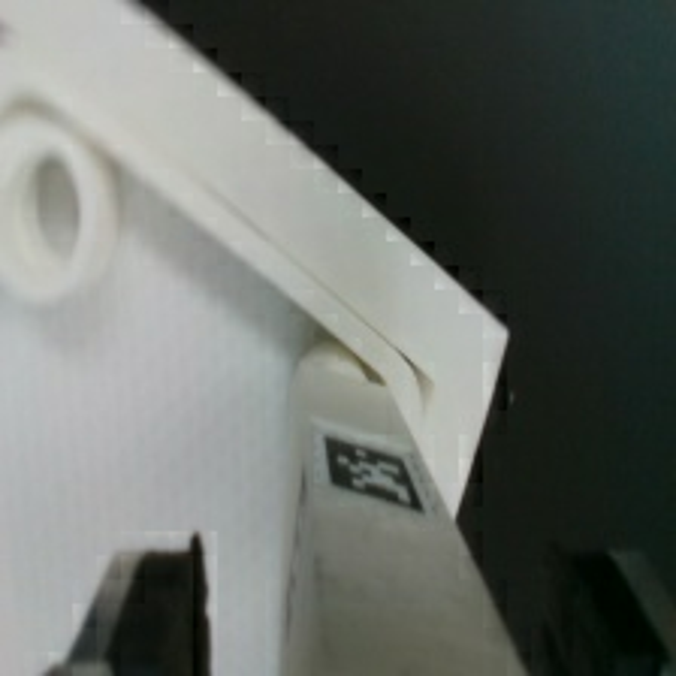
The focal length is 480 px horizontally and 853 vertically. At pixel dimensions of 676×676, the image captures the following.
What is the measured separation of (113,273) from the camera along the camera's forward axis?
0.17 m

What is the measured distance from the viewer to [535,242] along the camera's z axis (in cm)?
19.5

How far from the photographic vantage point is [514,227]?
193mm

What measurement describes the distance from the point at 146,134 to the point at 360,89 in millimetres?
77

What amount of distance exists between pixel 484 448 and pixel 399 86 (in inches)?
3.55

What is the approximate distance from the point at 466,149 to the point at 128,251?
0.13 m

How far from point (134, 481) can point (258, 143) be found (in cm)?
8.8

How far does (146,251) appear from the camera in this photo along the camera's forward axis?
0.571ft

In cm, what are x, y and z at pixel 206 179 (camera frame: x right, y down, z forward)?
(-4.3, -2.7, 15.0)

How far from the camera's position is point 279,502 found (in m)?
0.19

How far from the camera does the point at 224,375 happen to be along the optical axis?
0.18 metres

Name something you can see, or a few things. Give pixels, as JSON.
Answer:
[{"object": "leg", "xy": [378, 529]}]

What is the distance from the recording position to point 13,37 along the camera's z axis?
141mm

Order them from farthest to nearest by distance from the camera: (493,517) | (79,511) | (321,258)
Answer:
(493,517) → (79,511) → (321,258)

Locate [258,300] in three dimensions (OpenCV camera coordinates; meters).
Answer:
(-0.032, -0.007, 0.181)

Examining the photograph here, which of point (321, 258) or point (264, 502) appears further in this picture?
point (264, 502)

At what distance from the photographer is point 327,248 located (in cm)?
15.6

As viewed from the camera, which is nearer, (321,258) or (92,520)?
(321,258)
